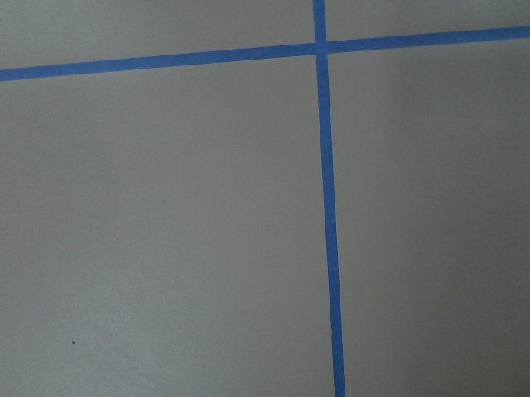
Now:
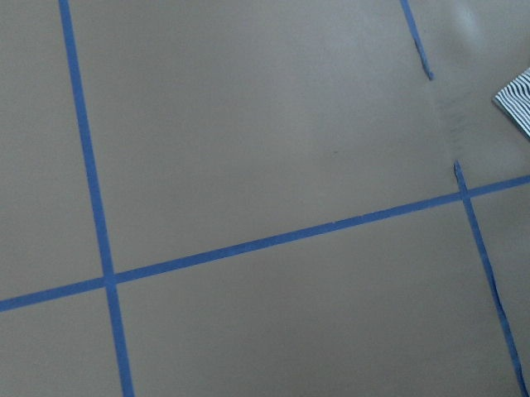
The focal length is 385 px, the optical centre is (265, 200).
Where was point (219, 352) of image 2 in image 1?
[427, 150]
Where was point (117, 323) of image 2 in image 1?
[323, 98]
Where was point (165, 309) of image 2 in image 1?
[376, 92]
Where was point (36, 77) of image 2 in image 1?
out of view
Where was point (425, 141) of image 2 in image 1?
out of view
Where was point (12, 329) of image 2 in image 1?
[218, 84]
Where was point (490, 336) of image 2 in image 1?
out of view
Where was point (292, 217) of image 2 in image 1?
out of view
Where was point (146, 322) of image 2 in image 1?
[353, 102]
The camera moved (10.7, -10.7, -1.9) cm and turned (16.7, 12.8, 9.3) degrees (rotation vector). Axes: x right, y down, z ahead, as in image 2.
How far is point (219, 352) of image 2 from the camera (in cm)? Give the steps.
In image 1: (427, 150)
Lens distortion: small
Without the rotation = (427, 150) rotated by (-16.7, -12.8, -9.3) degrees = (332, 245)
Disparity in x = 332 - 219 = 113 px
Pixels from centre = 332 - 265 = 67 px
Depth = (focal length × move right - pixels from centre × move ahead) / disparity = (385 × 10.7 - 67 × (-1.9)) / 113 = (4119.5 - (-127.3)) / 113 = 4246.8 / 113 = 37.6 cm
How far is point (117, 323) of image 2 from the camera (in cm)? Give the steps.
In image 1: (323, 98)
Lens distortion: small
Without the rotation = (323, 98) rotated by (-16.7, -12.8, -9.3) degrees = (228, 212)
Disparity in x = 228 - 117 = 111 px
Pixels from centre = 228 - 265 = -37 px
Depth = (focal length × move right - pixels from centre × move ahead) / disparity = (385 × 10.7 - (-37) × (-1.9)) / 111 = (4119.5 - 70.3) / 111 = 4049.2 / 111 = 36.5 cm
